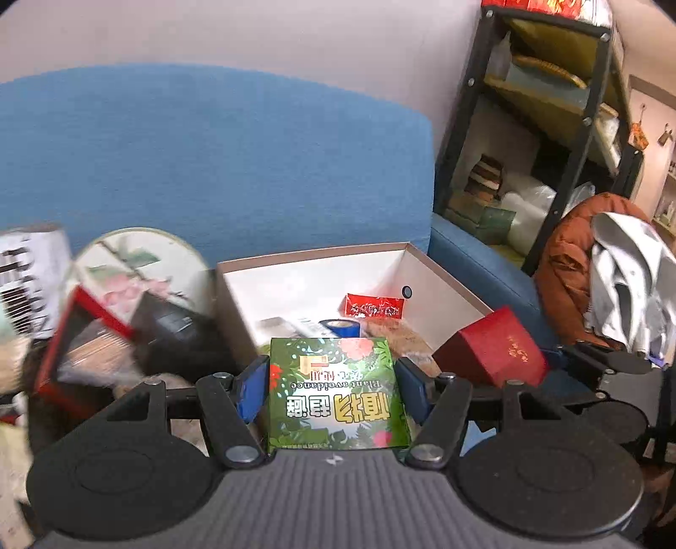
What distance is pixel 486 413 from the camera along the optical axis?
3.43 inches

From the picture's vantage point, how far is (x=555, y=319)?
375mm

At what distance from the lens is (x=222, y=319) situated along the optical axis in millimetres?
339

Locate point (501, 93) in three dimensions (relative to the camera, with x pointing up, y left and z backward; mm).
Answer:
(440, -384, -543)

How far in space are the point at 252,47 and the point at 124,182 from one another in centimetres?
25.8

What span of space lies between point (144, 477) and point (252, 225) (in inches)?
13.67

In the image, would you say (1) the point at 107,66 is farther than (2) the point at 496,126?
No

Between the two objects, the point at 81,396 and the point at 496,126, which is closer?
the point at 81,396

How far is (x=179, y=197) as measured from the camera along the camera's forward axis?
30.9 centimetres

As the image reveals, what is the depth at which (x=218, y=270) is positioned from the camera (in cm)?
32.8

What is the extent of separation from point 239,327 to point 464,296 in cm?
30.4

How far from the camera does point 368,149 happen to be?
435mm

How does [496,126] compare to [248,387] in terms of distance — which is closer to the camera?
[248,387]

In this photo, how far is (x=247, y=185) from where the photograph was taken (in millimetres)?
352

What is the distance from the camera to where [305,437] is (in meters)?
0.113

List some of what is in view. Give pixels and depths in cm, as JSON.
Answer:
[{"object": "metal shelf", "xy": [549, 127], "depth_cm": 63.6}, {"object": "open cardboard box", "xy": [444, 275], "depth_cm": 44.1}, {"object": "red packet", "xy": [374, 305], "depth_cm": 49.9}, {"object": "blue roll", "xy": [340, 327], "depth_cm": 41.4}, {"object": "green packet", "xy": [338, 393], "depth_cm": 12.9}]

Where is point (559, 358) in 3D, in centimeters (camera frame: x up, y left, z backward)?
(-5.7, -17.5, -19.3)

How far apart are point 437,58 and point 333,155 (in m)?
0.364
